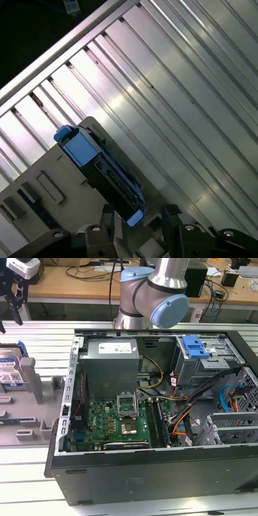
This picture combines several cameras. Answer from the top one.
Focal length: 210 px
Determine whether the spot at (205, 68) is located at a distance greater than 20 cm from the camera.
yep
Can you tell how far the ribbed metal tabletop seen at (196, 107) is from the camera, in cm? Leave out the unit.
37.2
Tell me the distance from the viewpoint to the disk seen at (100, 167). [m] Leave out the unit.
0.202
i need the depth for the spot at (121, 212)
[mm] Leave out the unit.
199
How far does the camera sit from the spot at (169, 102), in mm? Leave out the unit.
367
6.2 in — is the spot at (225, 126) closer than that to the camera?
nope
